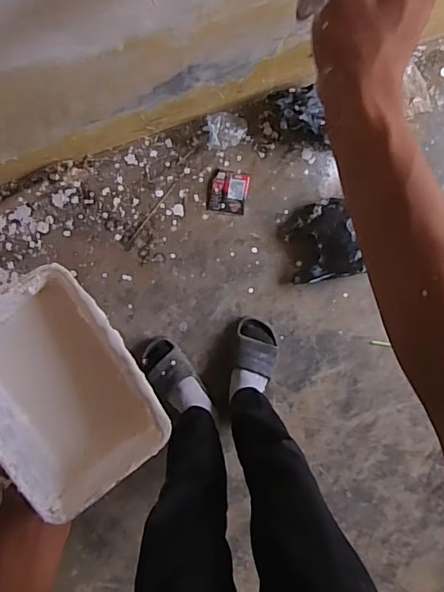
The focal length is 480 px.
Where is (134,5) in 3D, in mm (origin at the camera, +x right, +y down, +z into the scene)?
(-84, -279, 444)

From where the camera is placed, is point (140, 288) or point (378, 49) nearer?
point (378, 49)

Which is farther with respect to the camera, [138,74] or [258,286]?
[258,286]

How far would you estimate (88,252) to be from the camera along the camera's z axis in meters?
1.11

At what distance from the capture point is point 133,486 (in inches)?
47.72

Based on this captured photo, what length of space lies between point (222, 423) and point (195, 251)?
42.0cm

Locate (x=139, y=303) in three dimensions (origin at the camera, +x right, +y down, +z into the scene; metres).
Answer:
(-0.199, 0.016, 1.136)

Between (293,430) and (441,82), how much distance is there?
0.87 meters

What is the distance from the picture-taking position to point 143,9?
0.46 meters

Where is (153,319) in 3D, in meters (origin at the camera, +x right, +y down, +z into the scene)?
(-0.165, 0.054, 1.140)

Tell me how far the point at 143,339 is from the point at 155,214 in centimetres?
29.9

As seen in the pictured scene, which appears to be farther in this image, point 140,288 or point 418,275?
point 140,288

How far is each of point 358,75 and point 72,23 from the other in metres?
0.30

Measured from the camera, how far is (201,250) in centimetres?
112.5

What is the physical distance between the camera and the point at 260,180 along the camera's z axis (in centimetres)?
109.9

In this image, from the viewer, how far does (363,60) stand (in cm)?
28.7

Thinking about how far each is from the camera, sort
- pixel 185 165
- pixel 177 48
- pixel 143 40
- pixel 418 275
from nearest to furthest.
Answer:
pixel 418 275
pixel 143 40
pixel 177 48
pixel 185 165

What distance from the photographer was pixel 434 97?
108.3 centimetres

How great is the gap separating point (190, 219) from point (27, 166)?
0.38 meters

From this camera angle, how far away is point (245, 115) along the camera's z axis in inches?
41.72

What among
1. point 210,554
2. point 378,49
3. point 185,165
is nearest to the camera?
point 378,49

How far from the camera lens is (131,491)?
1214 mm

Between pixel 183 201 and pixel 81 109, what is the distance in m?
0.41
